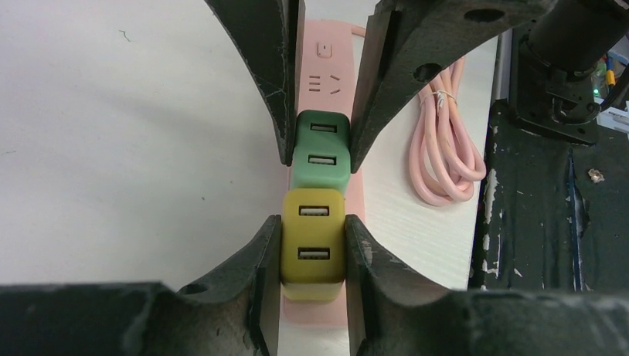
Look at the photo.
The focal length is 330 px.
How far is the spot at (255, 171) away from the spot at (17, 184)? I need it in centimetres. 14.3 cm
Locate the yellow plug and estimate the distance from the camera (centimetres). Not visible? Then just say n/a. (313, 240), 12.9 cm
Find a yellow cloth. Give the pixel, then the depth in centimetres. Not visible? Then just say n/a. n/a
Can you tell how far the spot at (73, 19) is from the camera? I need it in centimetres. 28.2 cm
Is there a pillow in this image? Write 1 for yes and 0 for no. 0
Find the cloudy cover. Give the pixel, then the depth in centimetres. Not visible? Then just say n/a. n/a
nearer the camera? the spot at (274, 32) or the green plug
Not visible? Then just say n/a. the spot at (274, 32)
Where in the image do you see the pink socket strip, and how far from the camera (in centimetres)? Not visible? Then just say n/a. (327, 58), 24.6 cm
